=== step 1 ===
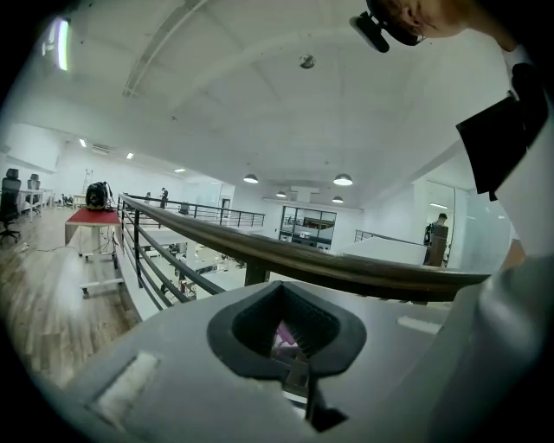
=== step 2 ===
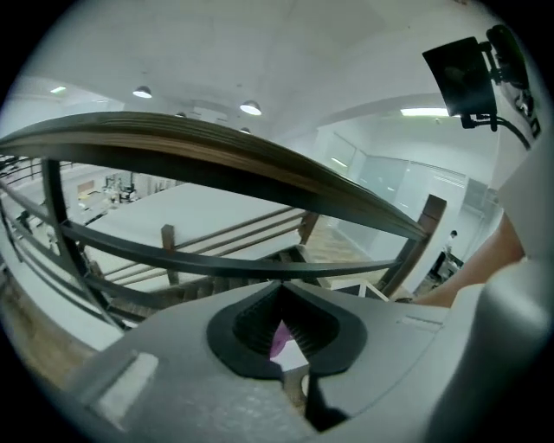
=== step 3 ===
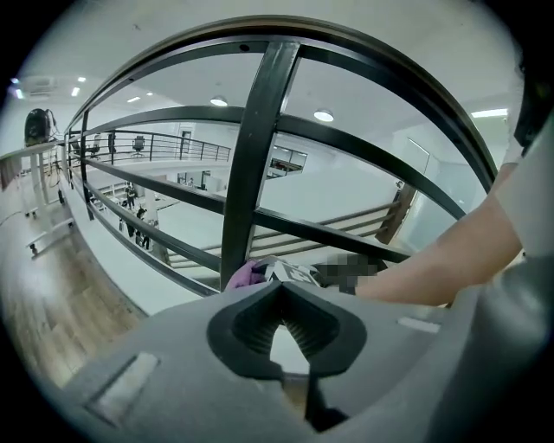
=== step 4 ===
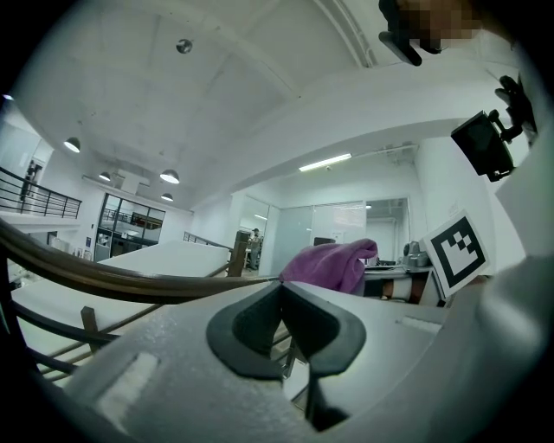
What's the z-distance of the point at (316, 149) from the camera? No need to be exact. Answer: 117 cm.
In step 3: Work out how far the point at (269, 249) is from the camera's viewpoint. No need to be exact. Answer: 193 cm.
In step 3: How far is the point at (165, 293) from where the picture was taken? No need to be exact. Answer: 49 cm.
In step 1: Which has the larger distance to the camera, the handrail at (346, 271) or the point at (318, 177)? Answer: The point at (318, 177).
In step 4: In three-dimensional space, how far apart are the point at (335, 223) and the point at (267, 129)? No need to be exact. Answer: 237 cm.
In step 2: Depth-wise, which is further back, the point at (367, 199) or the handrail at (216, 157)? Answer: The point at (367, 199).
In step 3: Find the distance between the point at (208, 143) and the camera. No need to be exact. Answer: 488 cm.
